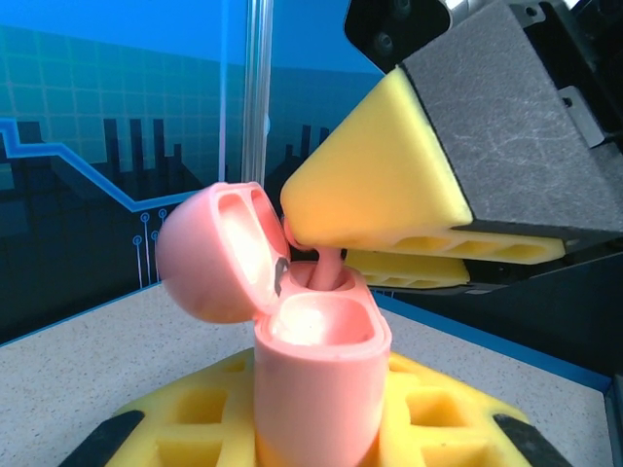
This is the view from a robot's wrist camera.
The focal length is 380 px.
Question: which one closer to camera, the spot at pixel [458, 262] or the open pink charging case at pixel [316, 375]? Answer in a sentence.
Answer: Out of the spot at pixel [458, 262] and the open pink charging case at pixel [316, 375], closest to the camera is the open pink charging case at pixel [316, 375].

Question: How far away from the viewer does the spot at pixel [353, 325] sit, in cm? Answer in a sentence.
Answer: From the lens, the spot at pixel [353, 325] is about 6.7 cm away.

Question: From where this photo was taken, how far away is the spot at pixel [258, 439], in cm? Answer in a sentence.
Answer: The z-distance from the camera to the spot at pixel [258, 439] is 5.6 cm.

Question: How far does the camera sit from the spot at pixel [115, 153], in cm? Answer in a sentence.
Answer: The spot at pixel [115, 153] appears at a camera distance of 60.2 cm.

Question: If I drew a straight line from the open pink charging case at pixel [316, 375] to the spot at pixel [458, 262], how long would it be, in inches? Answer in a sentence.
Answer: The distance separating the open pink charging case at pixel [316, 375] and the spot at pixel [458, 262] is roughly 3.4 in.

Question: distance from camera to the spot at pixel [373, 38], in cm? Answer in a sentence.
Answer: From where the picture was taken, the spot at pixel [373, 38] is about 14.4 cm away.

